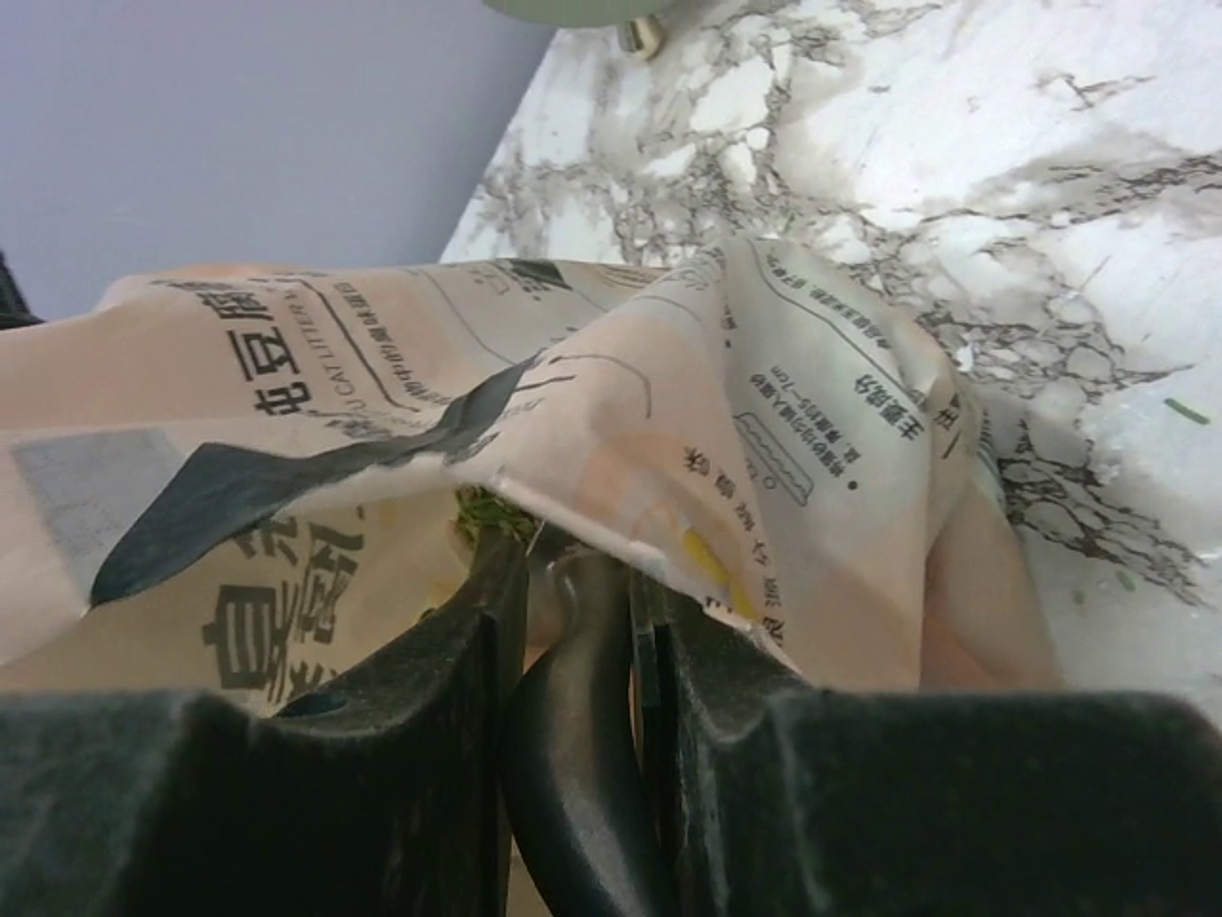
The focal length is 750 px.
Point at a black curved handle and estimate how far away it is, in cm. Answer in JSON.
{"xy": [573, 726], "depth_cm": 9.6}
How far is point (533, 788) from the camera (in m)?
0.091
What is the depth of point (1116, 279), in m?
0.202
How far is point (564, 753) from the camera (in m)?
0.093
